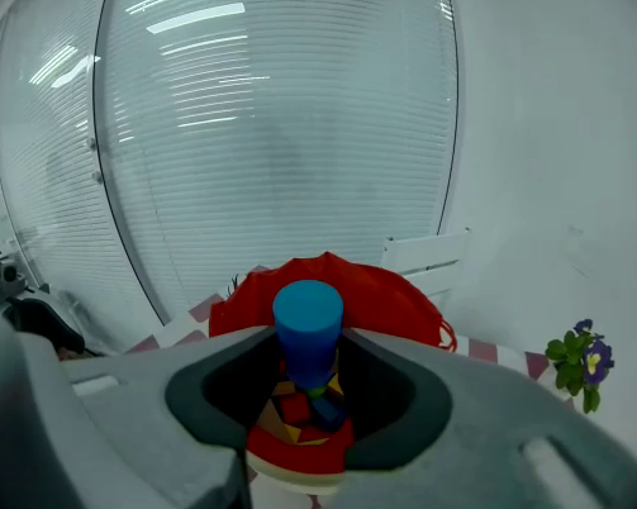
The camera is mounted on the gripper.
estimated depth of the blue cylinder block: 0.080m
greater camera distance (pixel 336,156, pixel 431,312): pixel 336,156
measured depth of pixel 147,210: 0.459m
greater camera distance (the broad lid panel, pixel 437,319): not in view
